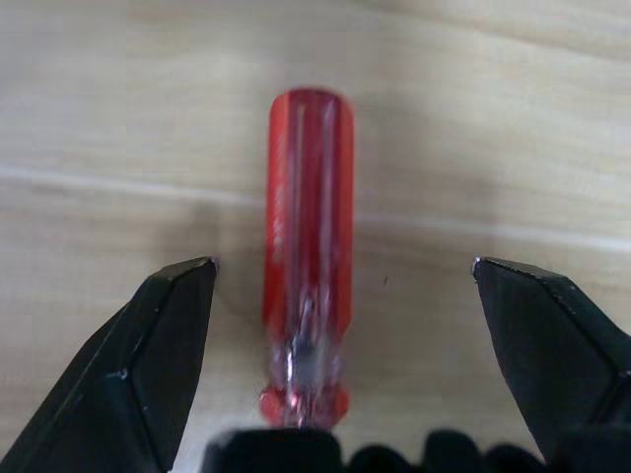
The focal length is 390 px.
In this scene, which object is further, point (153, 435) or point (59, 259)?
point (59, 259)

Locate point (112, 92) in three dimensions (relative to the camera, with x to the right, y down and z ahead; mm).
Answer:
(-60, -44, 115)

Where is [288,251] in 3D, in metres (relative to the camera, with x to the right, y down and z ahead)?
(-0.007, 0.003, 0.099)

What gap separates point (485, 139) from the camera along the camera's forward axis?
0.13 metres

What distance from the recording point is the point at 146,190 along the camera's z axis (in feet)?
0.37

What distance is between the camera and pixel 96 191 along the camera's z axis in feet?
0.37

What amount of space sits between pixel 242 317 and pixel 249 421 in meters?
0.03

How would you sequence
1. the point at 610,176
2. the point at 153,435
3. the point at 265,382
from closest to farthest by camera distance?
the point at 153,435
the point at 265,382
the point at 610,176

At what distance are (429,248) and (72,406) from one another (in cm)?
9.8

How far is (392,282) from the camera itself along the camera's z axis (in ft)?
0.39

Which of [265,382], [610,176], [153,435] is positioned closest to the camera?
[153,435]

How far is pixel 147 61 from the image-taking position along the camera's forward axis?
0.12m

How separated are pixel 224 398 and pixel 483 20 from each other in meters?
0.15

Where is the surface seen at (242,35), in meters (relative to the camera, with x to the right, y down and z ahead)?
(-0.022, -0.063, 0.120)

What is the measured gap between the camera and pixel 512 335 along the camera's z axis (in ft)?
0.28

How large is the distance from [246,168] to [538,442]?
0.319 ft

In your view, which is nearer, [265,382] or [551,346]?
[551,346]

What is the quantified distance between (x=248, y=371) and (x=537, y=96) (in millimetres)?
130

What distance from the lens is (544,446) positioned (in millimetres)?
74

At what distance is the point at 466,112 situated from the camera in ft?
0.42

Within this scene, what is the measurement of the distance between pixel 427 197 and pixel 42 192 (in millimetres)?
114

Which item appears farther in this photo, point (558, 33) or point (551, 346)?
point (558, 33)

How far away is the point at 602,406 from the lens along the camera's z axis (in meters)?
0.06
